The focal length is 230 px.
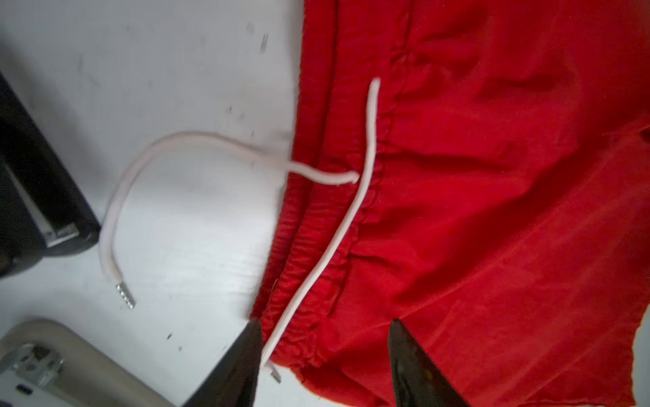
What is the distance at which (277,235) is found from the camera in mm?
160

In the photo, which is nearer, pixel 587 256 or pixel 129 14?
pixel 129 14

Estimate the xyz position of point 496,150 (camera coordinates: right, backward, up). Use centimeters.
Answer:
(12.9, -17.0, 3.4)

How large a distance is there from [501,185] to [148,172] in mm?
246

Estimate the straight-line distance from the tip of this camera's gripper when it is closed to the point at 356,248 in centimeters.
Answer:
7.5

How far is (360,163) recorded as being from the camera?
0.15 meters

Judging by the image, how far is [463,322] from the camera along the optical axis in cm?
21.3

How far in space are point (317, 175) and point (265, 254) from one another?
68 millimetres

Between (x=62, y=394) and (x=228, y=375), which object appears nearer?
(x=228, y=375)

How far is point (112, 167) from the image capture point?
0.13m

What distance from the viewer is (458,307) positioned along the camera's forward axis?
20.7 cm

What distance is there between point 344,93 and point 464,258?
0.15m

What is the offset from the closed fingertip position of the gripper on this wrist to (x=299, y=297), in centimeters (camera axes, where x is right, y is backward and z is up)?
(-1.5, -5.3, -0.9)

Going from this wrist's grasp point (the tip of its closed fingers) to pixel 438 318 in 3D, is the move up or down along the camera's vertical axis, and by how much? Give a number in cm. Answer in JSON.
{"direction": "down", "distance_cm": 4.5}

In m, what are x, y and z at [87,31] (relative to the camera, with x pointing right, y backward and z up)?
(-0.126, -0.121, 0.083)

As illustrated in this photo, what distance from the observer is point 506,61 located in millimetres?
161

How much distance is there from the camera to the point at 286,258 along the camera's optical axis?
16.0cm

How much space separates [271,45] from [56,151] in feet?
0.44

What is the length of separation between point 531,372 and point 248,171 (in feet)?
1.14

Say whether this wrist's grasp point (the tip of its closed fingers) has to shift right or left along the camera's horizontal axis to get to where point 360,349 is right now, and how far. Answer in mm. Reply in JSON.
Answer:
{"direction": "right", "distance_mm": 30}

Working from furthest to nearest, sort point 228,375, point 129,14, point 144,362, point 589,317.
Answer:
point 589,317
point 144,362
point 129,14
point 228,375

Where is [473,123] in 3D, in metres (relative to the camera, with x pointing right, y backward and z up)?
(0.103, -0.158, 0.049)

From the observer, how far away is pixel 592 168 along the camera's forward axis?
18.8cm

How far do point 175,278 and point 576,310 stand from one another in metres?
0.40

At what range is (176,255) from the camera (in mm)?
150

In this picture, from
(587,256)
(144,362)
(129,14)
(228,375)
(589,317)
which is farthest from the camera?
(589,317)

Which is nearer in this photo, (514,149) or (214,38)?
(214,38)
